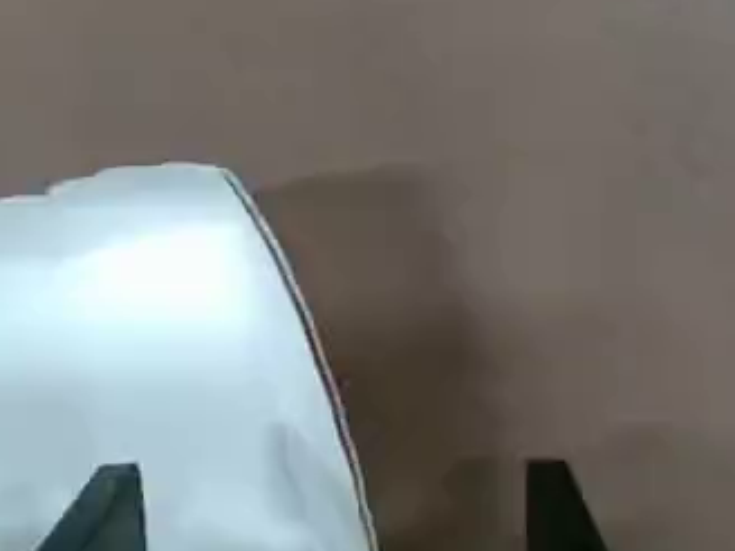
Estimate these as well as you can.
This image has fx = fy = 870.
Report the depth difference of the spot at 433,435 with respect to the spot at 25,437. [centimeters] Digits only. 3.0
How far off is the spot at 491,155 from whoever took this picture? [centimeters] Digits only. 17.6
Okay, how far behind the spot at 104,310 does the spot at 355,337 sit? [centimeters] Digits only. 3.6
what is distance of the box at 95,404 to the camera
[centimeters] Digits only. 15.3
